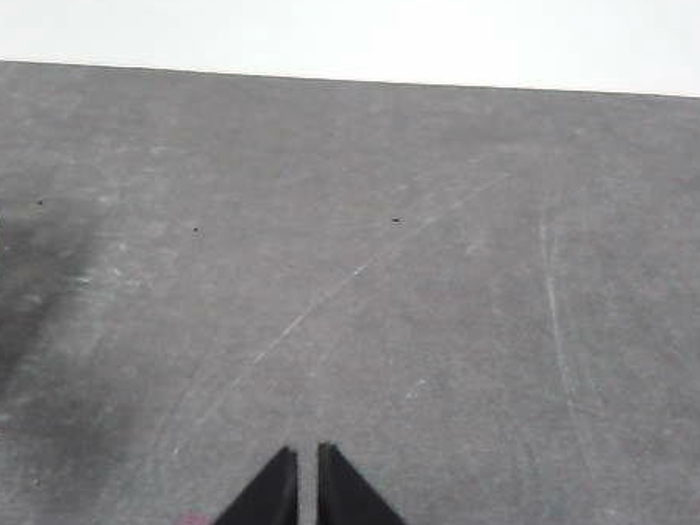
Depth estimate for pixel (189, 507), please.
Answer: 9.8 in
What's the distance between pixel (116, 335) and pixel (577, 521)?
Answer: 8.4 in
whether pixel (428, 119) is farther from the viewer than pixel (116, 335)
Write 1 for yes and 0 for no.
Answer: 1
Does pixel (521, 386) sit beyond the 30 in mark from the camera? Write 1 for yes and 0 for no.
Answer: 0
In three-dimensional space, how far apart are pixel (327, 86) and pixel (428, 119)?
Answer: 4.4 in
